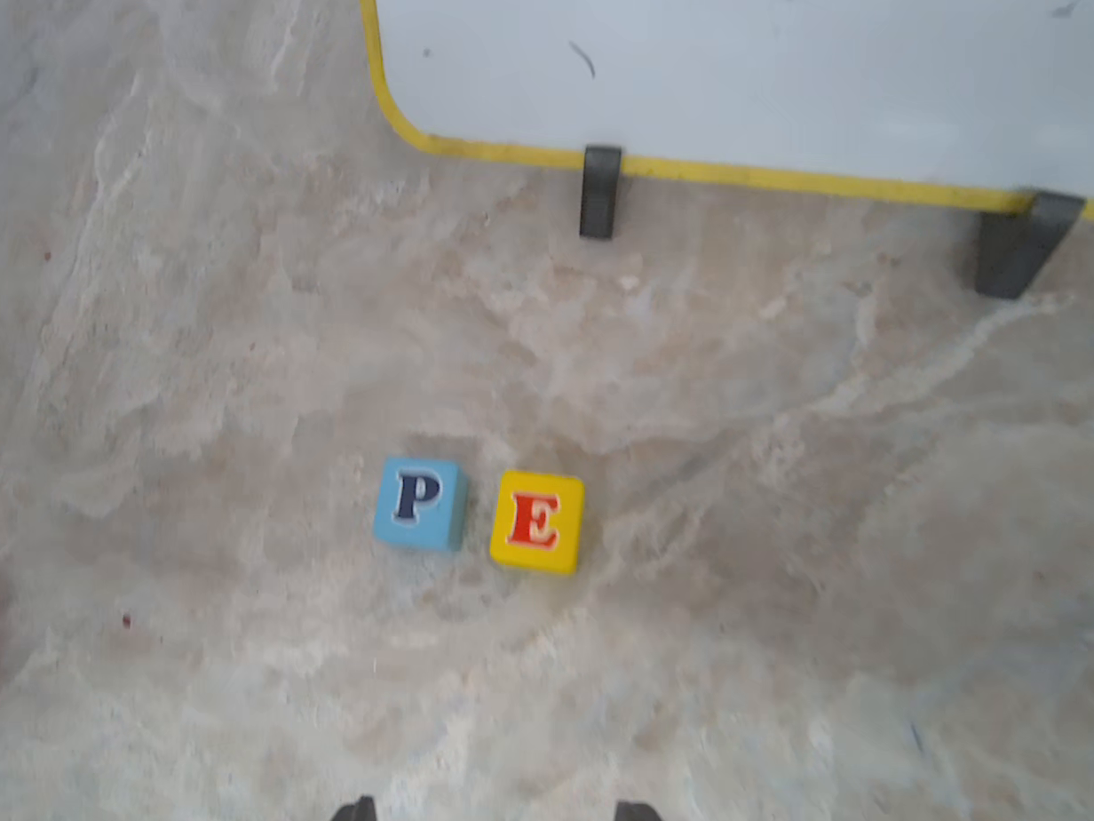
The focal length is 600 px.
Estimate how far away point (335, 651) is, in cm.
23.2
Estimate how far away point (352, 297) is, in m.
0.266
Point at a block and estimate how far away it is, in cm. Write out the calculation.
Location: (540, 500)
Edge pixels: (531, 568), (543, 474)
Apparent span = √((543 - 531)² + (568 - 474)²) = 95 px
Real span ≈ 3.1 cm
Depth = focal length · real span / apparent span = 600 · 3.1 / 95 = 19.6 cm
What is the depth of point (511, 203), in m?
0.260
